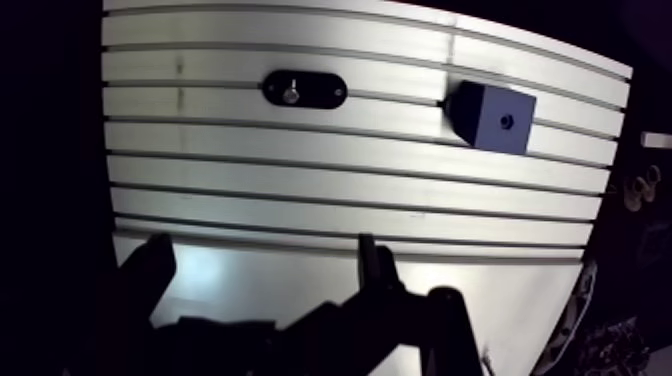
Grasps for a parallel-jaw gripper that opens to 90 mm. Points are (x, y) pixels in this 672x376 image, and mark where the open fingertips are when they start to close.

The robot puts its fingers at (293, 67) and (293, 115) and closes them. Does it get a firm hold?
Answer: Yes

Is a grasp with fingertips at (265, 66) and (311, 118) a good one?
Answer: Yes

